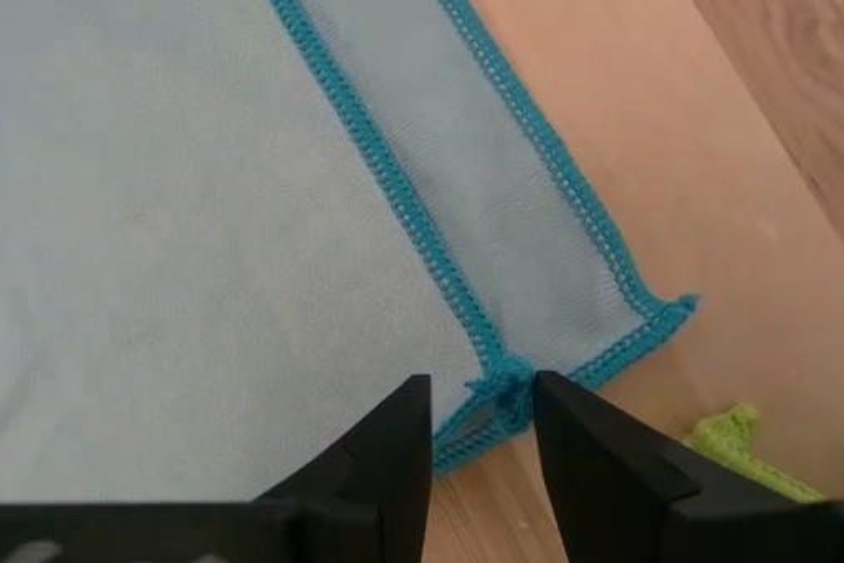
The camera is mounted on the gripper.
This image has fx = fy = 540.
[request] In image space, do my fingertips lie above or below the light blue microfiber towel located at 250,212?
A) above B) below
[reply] B
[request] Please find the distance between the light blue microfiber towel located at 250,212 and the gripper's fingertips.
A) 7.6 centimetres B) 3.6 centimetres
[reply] A
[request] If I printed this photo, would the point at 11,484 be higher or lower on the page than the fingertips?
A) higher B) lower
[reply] B
